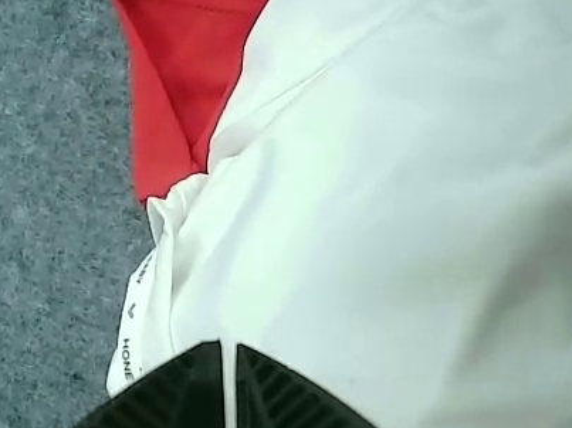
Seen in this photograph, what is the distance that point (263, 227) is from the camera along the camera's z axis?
0.607 feet

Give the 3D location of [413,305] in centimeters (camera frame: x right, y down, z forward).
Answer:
(3.2, 2.3, 16.1)

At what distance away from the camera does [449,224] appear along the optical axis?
0.535 feet

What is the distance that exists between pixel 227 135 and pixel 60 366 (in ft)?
0.46

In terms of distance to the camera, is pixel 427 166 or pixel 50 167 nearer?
pixel 427 166

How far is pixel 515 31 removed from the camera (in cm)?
18.5

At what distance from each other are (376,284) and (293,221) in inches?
1.22

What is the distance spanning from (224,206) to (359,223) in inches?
1.99

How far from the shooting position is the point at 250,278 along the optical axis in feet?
0.59

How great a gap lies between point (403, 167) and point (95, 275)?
16.5 cm

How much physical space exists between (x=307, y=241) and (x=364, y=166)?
26mm

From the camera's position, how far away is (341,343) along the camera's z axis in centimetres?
16.4

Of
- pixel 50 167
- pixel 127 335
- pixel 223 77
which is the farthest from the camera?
pixel 50 167

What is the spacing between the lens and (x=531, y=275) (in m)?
0.16

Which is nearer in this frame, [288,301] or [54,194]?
[288,301]

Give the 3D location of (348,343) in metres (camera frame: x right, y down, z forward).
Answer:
(0.016, 0.033, 0.164)

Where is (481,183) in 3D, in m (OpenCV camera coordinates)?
(0.049, -0.008, 0.165)

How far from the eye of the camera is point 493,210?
0.530 feet

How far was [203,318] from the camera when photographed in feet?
0.60

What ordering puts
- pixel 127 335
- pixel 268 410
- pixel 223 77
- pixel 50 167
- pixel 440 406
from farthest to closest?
pixel 50 167
pixel 223 77
pixel 127 335
pixel 440 406
pixel 268 410

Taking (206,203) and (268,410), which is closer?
(268,410)

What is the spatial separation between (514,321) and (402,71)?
0.08 meters

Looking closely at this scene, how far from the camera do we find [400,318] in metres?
0.16
